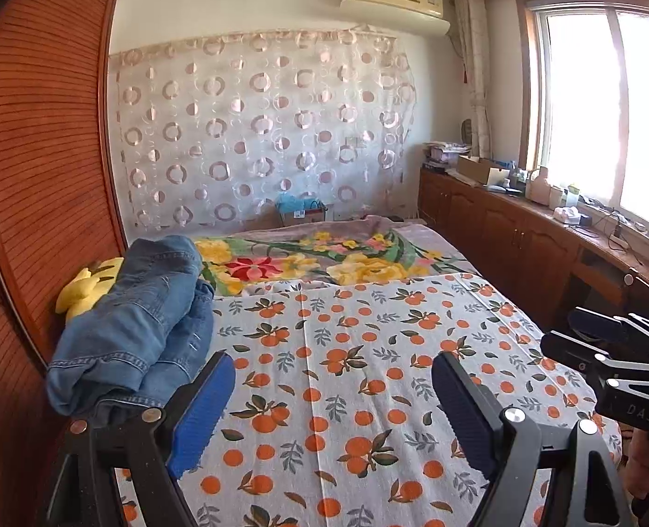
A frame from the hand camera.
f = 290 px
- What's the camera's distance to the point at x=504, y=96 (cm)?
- Roughly 152.6 centimeters
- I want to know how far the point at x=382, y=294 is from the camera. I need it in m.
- Roughly 0.481 meters
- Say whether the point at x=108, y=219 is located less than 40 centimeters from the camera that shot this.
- Nope
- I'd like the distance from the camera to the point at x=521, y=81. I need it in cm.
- Roughly 133.1 centimeters
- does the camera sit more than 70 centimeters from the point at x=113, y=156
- Yep
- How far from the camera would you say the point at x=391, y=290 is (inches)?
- Roughly 19.3 inches
